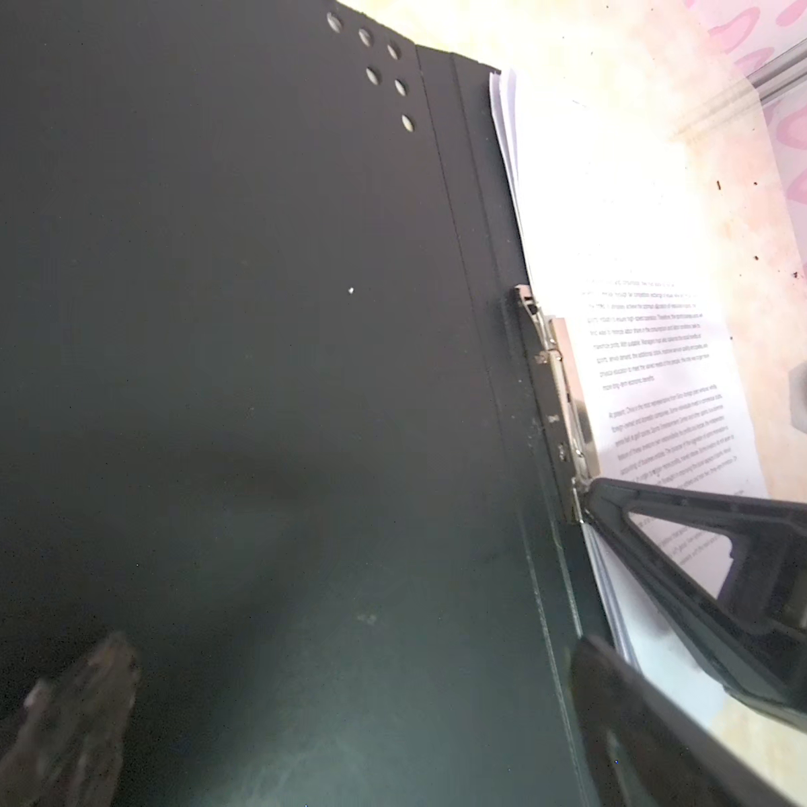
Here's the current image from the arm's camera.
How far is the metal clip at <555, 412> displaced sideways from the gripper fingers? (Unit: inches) Taken left-right from the claw, the metal clip at <555, 412> is located 3.7 inches right.
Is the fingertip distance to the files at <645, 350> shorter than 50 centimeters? Yes.
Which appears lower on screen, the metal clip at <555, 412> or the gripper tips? The gripper tips are lower in the image.
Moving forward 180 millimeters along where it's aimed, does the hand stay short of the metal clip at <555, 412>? No.
